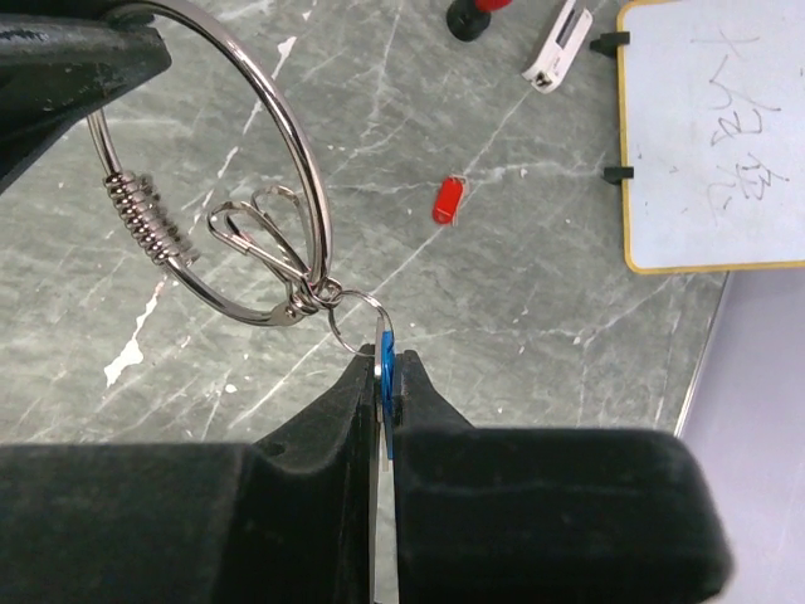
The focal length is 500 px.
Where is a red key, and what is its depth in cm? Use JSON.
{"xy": [450, 194], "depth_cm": 48.6}
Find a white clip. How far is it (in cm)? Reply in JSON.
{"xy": [551, 59], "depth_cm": 50.6}
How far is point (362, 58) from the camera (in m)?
0.46
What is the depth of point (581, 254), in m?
0.56
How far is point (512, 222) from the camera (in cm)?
52.0
